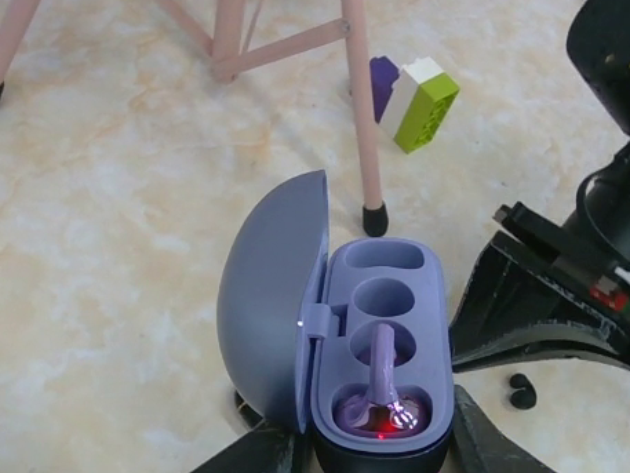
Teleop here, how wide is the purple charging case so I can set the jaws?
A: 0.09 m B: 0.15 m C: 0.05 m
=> C
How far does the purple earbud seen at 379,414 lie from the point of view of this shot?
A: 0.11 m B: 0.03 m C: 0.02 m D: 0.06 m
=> A
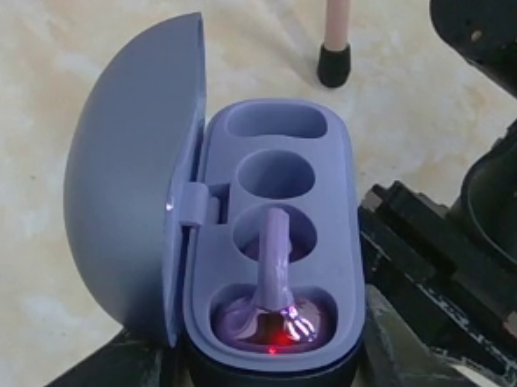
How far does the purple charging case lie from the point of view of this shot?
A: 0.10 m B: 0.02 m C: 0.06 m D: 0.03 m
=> A
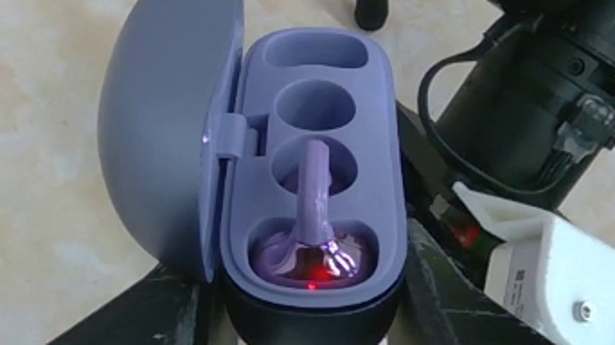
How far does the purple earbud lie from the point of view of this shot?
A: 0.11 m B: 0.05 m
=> A
